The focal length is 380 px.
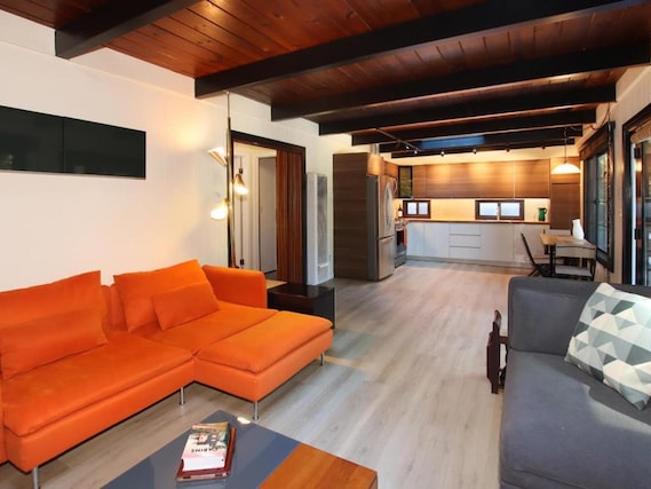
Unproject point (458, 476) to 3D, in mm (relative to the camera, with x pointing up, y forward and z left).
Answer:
(-1166, 1916, -667)

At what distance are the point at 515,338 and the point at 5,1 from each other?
383 cm

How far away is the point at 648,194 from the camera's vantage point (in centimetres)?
343

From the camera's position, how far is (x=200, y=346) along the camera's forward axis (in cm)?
263

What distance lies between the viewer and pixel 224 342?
2.62m

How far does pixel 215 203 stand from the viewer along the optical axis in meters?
4.15

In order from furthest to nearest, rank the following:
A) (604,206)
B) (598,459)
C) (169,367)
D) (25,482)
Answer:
(604,206)
(169,367)
(25,482)
(598,459)

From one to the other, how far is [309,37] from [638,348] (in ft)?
9.24

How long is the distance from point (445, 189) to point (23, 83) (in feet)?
25.9

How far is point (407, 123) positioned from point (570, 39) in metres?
2.32

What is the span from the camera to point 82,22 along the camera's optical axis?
2553 mm

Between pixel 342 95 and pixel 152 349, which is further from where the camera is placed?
pixel 342 95

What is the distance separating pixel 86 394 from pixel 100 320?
73cm

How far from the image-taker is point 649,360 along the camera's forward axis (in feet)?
5.56

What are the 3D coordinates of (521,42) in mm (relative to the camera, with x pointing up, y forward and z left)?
(1591, 3009, -1547)

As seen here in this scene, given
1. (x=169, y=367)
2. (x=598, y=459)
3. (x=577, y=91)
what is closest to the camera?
(x=598, y=459)

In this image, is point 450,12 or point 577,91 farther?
point 577,91

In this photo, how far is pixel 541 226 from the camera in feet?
25.4

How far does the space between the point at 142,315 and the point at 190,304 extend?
14.0 inches

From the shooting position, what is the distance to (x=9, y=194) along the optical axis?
8.38 ft

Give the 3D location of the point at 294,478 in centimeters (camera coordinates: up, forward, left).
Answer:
(-85, 139, 11)

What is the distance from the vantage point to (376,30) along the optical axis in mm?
2730
